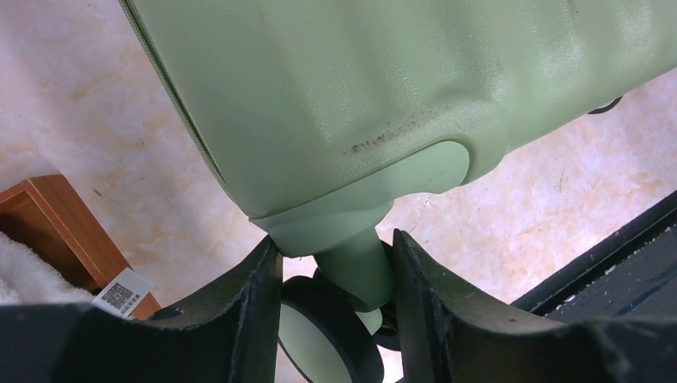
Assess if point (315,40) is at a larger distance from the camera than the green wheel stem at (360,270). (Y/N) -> N
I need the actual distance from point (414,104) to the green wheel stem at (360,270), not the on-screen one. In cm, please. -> About 6.3 cm.
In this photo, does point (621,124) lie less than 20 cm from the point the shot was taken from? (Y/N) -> N
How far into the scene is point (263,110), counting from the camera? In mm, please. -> That's 115 mm.
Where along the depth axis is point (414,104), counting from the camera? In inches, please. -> About 4.7 in from the camera.
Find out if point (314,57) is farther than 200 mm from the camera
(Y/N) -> N
